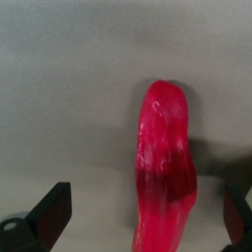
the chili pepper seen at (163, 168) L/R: right
